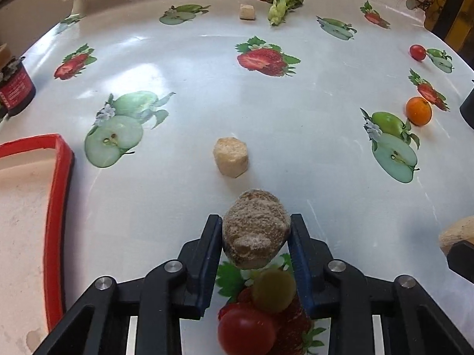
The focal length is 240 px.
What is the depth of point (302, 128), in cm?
20.9
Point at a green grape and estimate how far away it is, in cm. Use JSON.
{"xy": [274, 291], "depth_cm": 11.6}
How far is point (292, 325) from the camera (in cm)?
12.1
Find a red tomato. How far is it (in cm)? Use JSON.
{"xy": [247, 332], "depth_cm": 9.8}
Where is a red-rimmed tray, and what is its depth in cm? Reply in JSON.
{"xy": [59, 235], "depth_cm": 11.9}
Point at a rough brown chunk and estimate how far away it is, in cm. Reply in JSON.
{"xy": [256, 239], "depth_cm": 10.3}
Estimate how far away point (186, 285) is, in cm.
7.4
